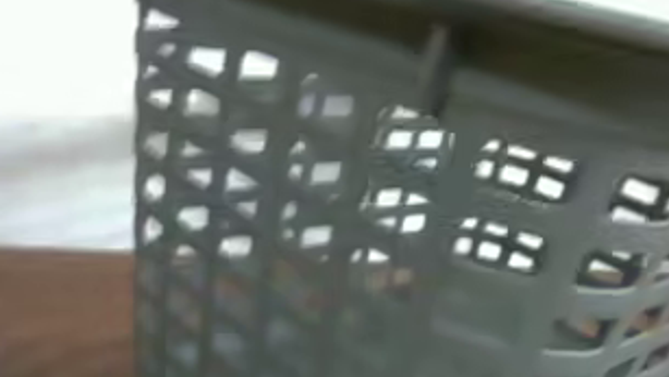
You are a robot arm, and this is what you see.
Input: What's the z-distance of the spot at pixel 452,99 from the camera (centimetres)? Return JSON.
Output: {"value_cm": 18.5}
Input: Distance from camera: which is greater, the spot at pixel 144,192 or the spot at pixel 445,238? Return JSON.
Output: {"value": "spot at pixel 144,192"}
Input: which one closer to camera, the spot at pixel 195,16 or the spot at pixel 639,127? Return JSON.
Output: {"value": "spot at pixel 639,127"}
